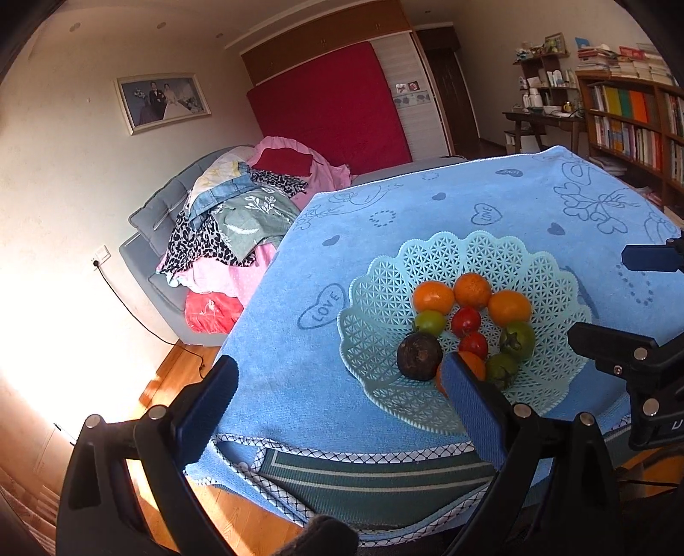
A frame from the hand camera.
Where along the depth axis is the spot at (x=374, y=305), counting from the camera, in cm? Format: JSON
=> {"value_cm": 25.1}
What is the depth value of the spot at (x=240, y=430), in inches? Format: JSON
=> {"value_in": 8.3}
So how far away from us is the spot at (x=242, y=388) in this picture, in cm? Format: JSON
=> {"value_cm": 25.3}
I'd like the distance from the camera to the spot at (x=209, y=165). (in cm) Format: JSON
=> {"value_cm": 189.0}
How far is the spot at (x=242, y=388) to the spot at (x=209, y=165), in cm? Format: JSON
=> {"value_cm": 221.8}
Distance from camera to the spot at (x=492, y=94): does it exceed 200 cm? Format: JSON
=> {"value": true}
